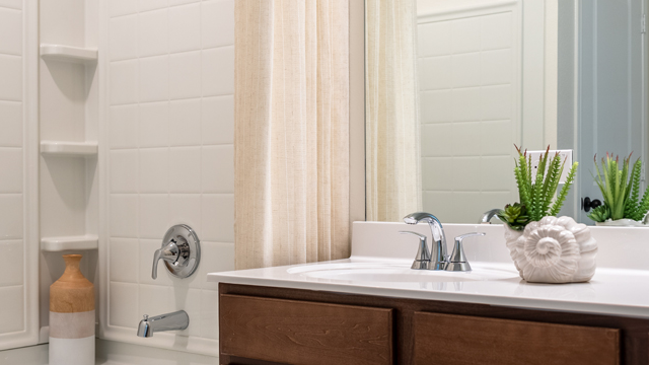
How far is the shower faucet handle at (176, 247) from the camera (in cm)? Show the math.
Edge pixels: (180, 223), (180, 278)
Physical size: about 17.3 cm
Apparent size = 278 - 223 = 55 px
Focal length: about 800 px
Distance from the camera = focal length * physical size / apparent size = 800 * 17.3 / 55 = 251.6 cm
